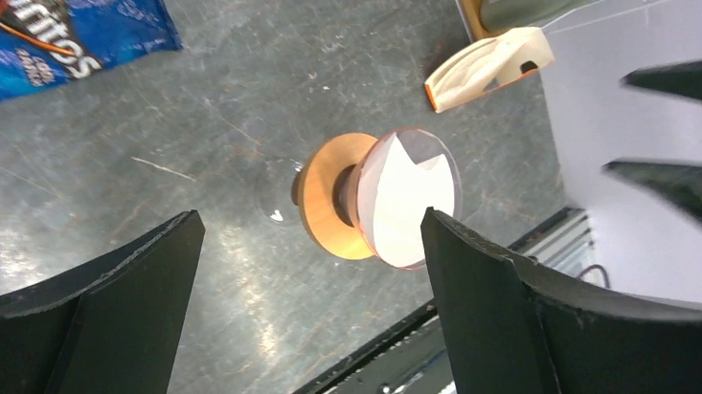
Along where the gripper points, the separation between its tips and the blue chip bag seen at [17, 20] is 25 centimetres.
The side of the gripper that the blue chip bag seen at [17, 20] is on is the left.
